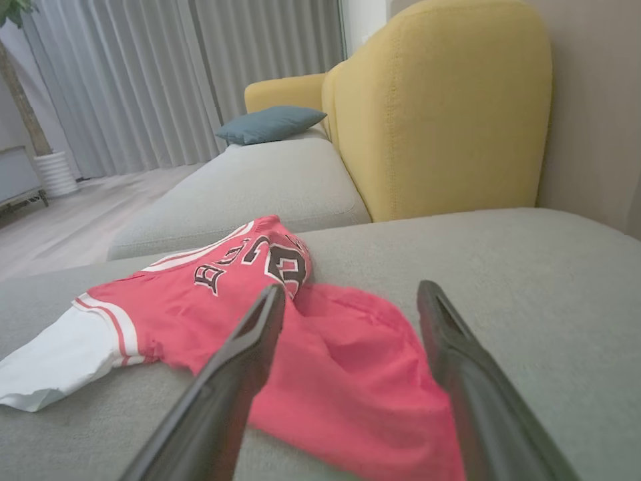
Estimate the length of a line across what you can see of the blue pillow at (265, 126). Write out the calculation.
True span ≈ 53.0 cm
Edges: (224, 138), (319, 111)
Span in pixels = √((319 - 224)² + (138 - 111)²) = 99 px
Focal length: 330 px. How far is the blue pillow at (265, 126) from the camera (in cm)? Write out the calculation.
Depth = focal length × true span / span in pixels = 330 × 53.0 / 99 = 176.7 cm
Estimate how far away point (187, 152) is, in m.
3.548
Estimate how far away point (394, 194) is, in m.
0.613
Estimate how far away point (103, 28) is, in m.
2.977
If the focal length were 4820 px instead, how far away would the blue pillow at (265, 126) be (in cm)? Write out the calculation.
Depth = focal length × true span / span in pixels = 4820 × 53.0 / 99 = 2580.4 cm
